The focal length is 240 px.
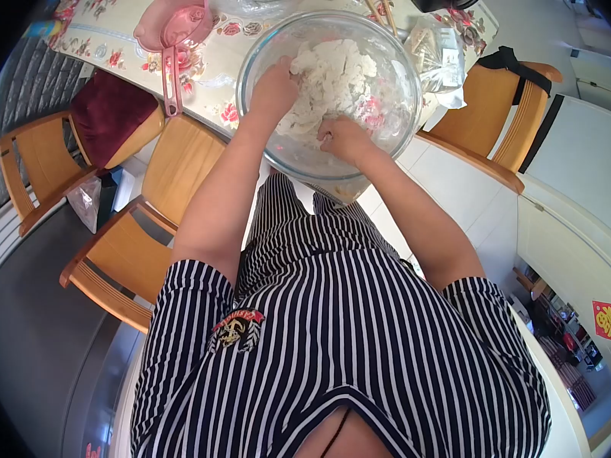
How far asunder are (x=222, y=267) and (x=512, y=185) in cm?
57.0

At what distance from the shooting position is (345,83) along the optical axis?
0.362 metres

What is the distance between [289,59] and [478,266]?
16.42 inches

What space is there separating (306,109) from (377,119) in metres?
0.156

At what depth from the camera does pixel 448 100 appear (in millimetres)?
416

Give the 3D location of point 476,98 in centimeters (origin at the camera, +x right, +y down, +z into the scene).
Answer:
(53.7, -42.8, 51.0)

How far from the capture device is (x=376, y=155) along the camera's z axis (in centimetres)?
33.2

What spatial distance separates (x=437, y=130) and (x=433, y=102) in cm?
23.6

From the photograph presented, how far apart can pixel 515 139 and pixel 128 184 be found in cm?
155.1

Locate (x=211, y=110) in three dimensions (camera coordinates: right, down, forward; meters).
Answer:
(-0.193, -0.241, 0.405)

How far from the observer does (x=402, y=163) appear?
1234mm

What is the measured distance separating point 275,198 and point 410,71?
50.5cm

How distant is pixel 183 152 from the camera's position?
28.32 inches

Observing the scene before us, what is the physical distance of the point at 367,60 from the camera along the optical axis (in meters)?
0.343

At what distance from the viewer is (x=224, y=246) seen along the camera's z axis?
0.810 feet

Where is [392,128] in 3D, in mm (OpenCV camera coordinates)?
(164, -195, 396)

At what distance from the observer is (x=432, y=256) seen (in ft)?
0.883

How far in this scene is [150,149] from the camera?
1014 millimetres
